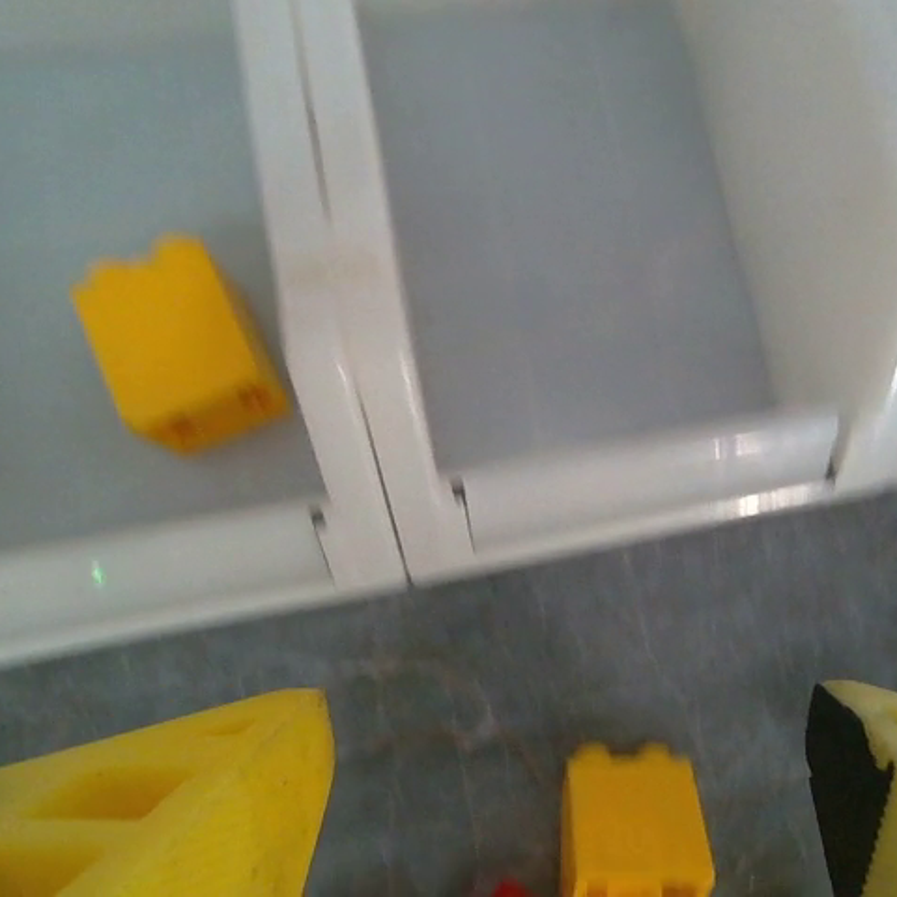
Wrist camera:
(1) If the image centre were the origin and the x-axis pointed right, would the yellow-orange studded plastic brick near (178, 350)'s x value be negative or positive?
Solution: negative
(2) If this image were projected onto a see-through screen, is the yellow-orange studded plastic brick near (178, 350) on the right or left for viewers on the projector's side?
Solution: left
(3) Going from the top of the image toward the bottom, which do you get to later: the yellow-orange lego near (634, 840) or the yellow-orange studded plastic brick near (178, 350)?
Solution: the yellow-orange lego
